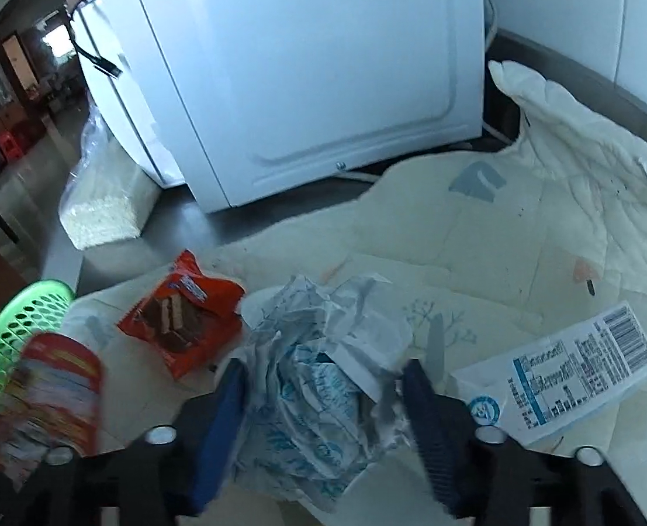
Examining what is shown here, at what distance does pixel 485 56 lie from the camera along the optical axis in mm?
296

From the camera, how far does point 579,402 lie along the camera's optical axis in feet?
0.378

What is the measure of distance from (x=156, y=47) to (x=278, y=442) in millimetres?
260

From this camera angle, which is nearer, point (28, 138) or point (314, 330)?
point (314, 330)

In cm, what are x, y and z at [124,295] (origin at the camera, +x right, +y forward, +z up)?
(-18.0, 29.0, -2.8)

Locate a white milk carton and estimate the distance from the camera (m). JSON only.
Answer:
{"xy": [561, 375], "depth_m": 0.125}

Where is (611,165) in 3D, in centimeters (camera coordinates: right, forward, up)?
(19.1, 17.6, 6.7)

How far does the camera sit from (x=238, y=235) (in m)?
0.320

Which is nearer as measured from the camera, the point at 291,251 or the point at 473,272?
the point at 473,272

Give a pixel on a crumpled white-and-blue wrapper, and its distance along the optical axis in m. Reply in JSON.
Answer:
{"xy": [321, 392], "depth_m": 0.099}

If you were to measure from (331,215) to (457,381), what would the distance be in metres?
0.200

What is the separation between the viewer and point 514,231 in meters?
0.250

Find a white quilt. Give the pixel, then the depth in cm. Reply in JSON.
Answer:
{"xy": [614, 240], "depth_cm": 21.9}

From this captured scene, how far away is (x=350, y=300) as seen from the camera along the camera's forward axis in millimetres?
115

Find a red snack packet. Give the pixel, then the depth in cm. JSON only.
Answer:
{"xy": [184, 317], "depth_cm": 22.1}

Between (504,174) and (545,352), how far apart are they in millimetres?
191

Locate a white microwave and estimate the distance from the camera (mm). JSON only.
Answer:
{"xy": [309, 41], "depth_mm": 235}

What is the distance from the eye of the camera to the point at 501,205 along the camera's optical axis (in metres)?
0.262

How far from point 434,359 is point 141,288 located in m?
0.248

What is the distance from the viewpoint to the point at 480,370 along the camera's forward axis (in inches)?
5.36

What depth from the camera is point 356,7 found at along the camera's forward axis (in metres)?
0.220

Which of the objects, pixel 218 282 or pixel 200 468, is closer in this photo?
pixel 200 468
